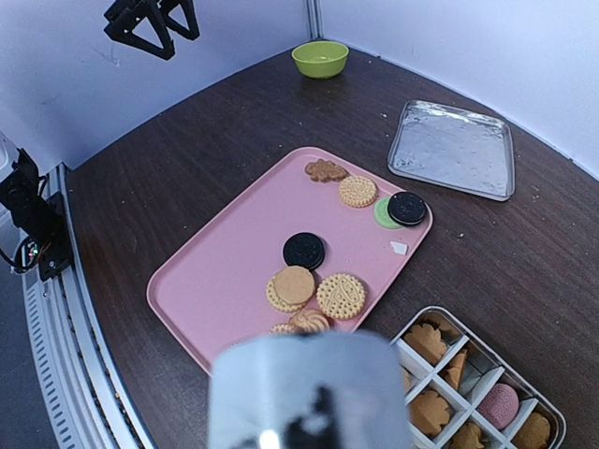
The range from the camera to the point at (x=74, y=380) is 0.283 m.
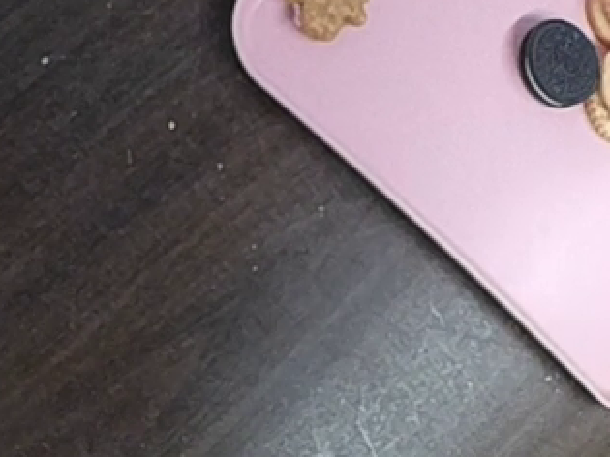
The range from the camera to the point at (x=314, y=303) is 0.292 m.
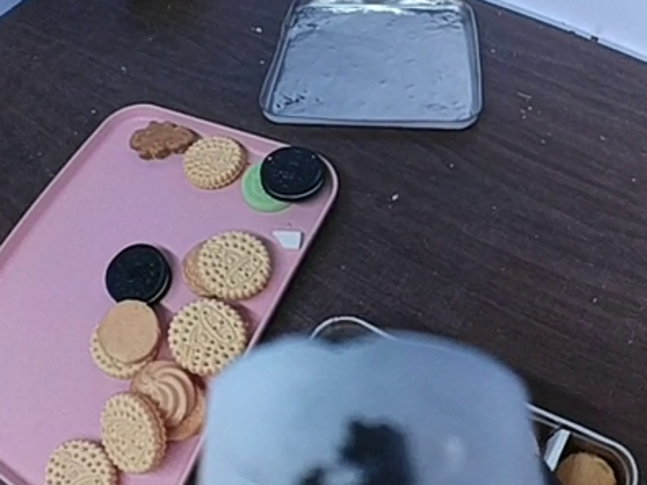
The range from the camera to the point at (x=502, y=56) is 0.483 m.
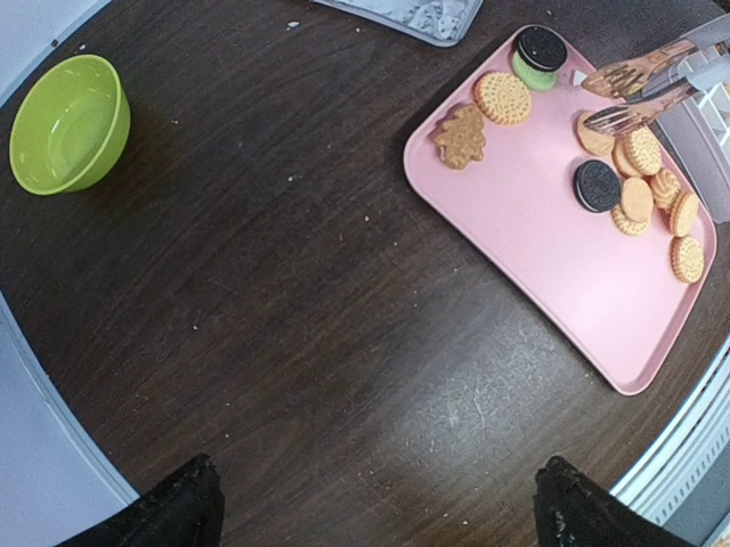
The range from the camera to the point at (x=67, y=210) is 0.250 m.
